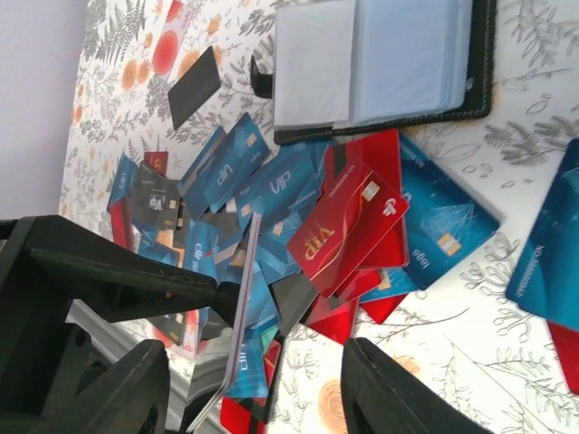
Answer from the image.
Direction to move the gripper sideways, toward the red card at (355, 214): right.
The gripper lines up with the blue VIP card at (241, 154) by moving to the left.
